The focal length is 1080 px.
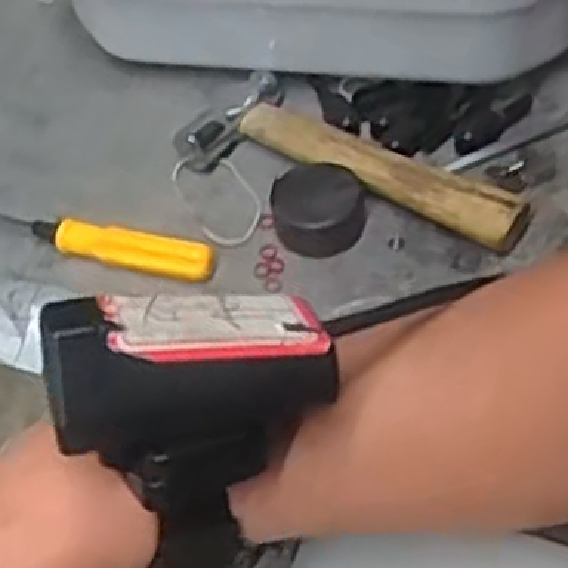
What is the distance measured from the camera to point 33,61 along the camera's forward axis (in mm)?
561

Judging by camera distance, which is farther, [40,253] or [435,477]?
[40,253]

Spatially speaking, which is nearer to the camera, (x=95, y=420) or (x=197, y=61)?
(x=95, y=420)

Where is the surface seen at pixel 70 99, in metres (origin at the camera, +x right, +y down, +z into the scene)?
(-0.107, -0.092, 0.536)

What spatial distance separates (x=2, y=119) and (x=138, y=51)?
0.252ft

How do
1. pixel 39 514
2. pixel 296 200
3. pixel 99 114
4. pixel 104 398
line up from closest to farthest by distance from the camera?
1. pixel 104 398
2. pixel 39 514
3. pixel 296 200
4. pixel 99 114

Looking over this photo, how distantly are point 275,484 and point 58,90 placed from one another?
318mm

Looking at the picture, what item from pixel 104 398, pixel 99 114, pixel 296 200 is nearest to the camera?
pixel 104 398

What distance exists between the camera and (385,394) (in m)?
0.29

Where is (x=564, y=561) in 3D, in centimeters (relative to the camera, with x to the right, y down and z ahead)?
(8.8, 8.7, 34.2)

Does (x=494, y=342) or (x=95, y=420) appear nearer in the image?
(x=95, y=420)

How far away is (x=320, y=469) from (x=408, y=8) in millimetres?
242

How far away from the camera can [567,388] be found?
0.29m

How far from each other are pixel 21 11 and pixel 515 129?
11.22 inches

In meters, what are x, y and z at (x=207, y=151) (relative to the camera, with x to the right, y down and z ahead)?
(-0.035, -0.061, 0.489)

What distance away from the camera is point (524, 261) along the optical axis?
1.430 ft

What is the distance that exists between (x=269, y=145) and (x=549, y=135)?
0.13 m

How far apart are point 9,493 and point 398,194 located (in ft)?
0.76

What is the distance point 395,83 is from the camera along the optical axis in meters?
0.51

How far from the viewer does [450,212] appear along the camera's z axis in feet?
1.45

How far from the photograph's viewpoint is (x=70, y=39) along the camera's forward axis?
56.1 centimetres

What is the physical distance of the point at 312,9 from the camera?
0.47 meters

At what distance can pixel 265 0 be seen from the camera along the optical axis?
0.48 meters
